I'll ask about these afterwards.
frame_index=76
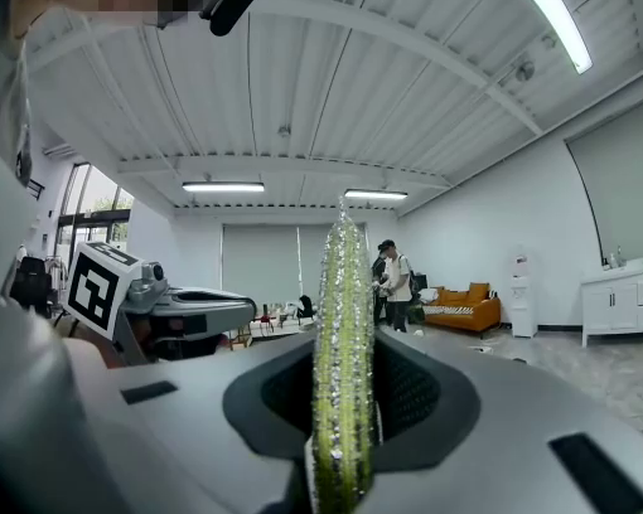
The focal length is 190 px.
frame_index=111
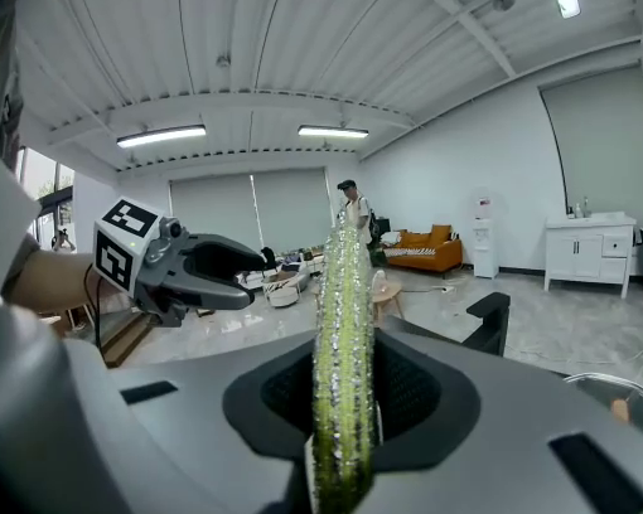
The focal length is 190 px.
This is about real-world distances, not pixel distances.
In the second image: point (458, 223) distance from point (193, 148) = 4.92 m
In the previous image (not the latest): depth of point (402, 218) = 4.73 m
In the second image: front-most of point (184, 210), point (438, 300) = point (438, 300)
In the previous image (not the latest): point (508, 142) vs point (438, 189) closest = point (508, 142)
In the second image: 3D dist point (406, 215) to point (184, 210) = 4.65 m
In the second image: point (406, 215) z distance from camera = 3.69 m
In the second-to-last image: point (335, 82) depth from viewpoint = 1.31 m
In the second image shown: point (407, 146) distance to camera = 3.12 m
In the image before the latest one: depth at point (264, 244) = 4.44 m
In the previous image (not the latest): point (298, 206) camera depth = 4.40 m
